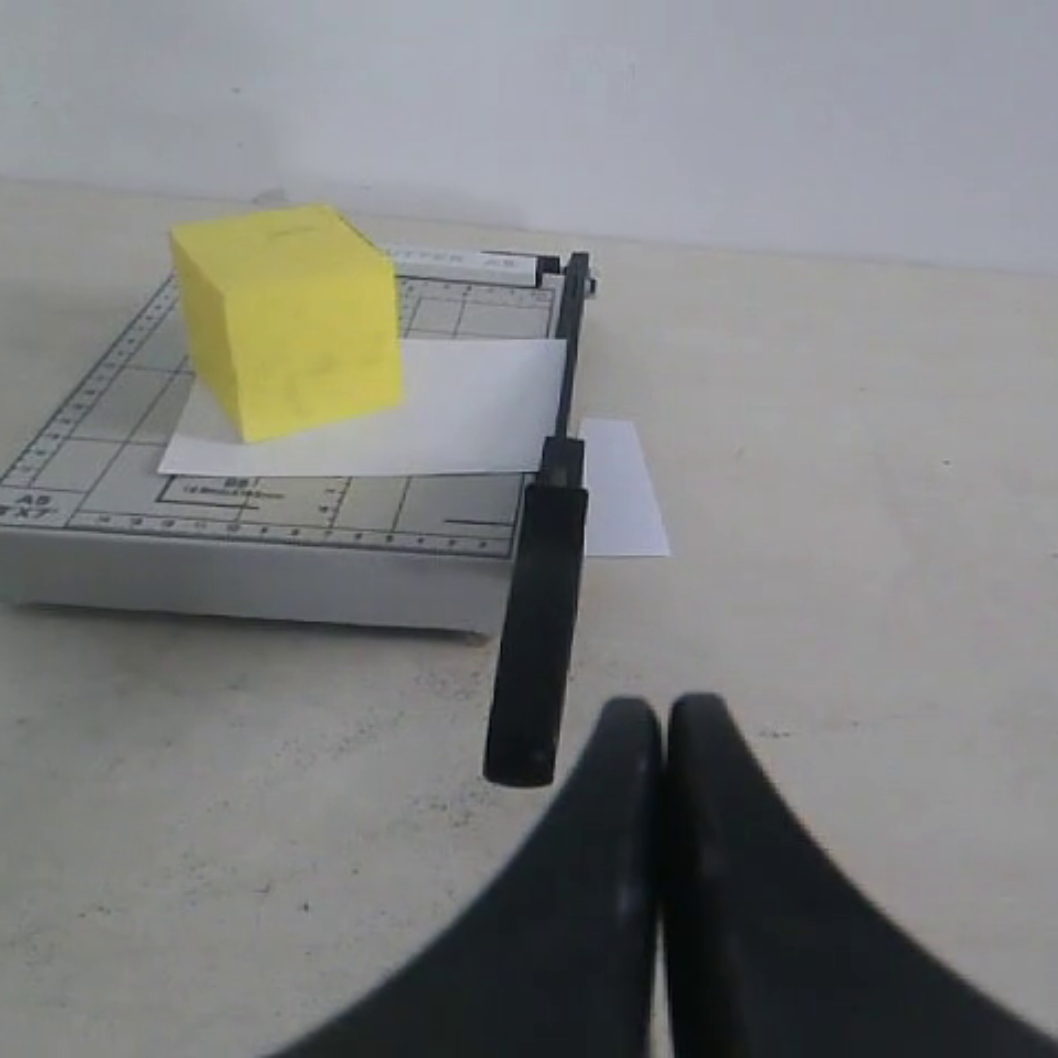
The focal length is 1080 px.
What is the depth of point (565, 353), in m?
0.473
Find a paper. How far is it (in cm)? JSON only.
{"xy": [477, 413], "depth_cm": 42.9}
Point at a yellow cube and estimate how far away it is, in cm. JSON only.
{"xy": [285, 287], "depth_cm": 37.3}
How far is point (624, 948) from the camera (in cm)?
7.1
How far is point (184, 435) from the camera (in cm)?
39.6
